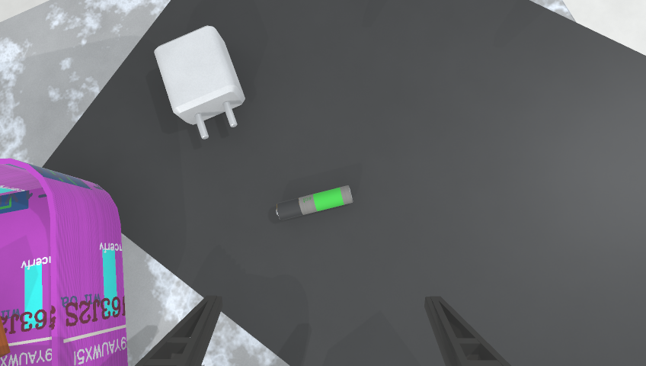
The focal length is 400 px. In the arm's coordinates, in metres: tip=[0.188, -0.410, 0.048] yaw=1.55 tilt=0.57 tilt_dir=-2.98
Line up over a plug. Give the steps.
Plug: pixel (199, 77)
Spot straight below the gripper: (341, 288)
Gap right in the image ≈ -0.082 m
Gap up in the image ≈ 0.121 m
Image right, in the arm's axes = (cos(yaw), sin(yaw)) = (cos(1.55), sin(1.55)) = (0.021, 1.000)
Image up, in the arm's axes = (-sin(yaw), cos(yaw)) = (-1.000, 0.021)
Move = gap right * image right + gap up * image up = -0.082 * (0.021, 1.000) + 0.121 * (-1.000, 0.021) = (-0.123, -0.079) m
Goal = tip + move = (0.188, -0.410) + (-0.123, -0.079) = (0.065, -0.489) m
Length of the move = sqrt((-0.123)^2 + (-0.079)^2) = 0.146 m
Already lined up (within 0.02 m)? 0.146 >= 0.02, so no
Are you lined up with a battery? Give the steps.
Battery: pixel (314, 203)
Spot straight below the gripper: (341, 288)
Gap right in the image ≈ -0.014 m
Gap up in the image ≈ 0.048 m
Image right, in the arm's axes = (cos(yaw), sin(yaw)) = (cos(1.55), sin(1.55)) = (0.021, 1.000)
Image up, in the arm's axes = (-sin(yaw), cos(yaw)) = (-1.000, 0.021)
Move = gap right * image right + gap up * image up = -0.014 * (0.021, 1.000) + 0.048 * (-1.000, 0.021) = (-0.048, -0.013) m
Goal = tip + move = (0.188, -0.410) + (-0.048, -0.013) = (0.140, -0.423) m
Length of the move = sqrt((-0.048)^2 + (-0.013)^2) = 0.050 m
Lined up (within 0.02 m)? 0.050 >= 0.02, so no
